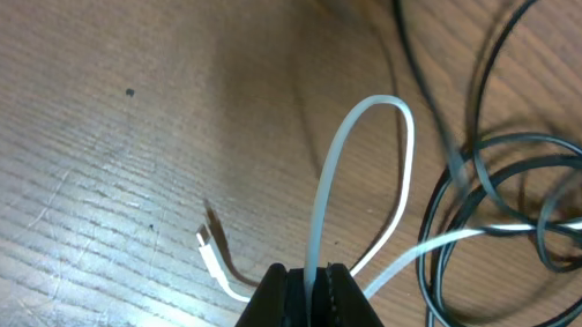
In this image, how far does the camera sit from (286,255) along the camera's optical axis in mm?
199

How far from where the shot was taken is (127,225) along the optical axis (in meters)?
0.180

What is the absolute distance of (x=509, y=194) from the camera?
225mm

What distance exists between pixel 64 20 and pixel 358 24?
5.36 inches

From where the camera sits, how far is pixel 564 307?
0.807 ft

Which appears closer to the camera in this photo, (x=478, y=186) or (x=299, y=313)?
(x=299, y=313)

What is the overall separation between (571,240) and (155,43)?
10.98 inches

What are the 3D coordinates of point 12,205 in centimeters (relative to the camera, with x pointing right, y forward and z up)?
(-12.2, 16.9, -1.8)

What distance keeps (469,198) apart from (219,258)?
14.6 centimetres

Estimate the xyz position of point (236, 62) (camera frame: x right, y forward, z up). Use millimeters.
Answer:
(-26, 181, 48)

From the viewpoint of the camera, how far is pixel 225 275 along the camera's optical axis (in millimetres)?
193

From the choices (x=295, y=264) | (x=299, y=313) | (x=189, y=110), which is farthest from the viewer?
(x=295, y=264)

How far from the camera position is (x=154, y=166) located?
0.179 m

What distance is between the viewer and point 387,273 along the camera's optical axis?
21.3cm

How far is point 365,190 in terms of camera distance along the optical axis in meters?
0.204

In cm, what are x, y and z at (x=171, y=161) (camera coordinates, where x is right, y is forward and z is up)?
(-5.6, 18.1, 0.1)

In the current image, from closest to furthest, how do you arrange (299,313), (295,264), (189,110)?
(299,313)
(189,110)
(295,264)

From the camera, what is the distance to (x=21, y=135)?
16.6 centimetres

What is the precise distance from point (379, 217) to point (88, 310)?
0.152 meters

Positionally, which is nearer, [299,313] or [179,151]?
[299,313]

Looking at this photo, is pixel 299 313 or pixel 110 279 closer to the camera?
pixel 299 313

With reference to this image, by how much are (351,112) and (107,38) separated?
0.120 metres

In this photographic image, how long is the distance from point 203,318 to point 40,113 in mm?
122
